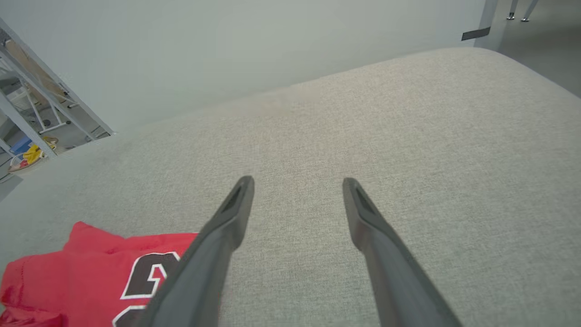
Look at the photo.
Length of the straight line joining the point at (128, 136) and the point at (515, 119)? (Unit: millimetres) -> 636
Does the point at (104, 273) or the point at (128, 136) sit farther from the camera? -> point at (128, 136)
What's the distance from my viewpoint to the point at (515, 119)? (Unit: millimetres) -> 238
Which is closest to the camera between the point at (340, 265) and the point at (388, 310)? -> point at (388, 310)
I need the actual distance from the point at (340, 265) to the point at (104, 273), not the on-screen one. (Unit: millimetres) -> 209
What's the depth of the point at (520, 274) in this frame? (Unit: millimetres) -> 150
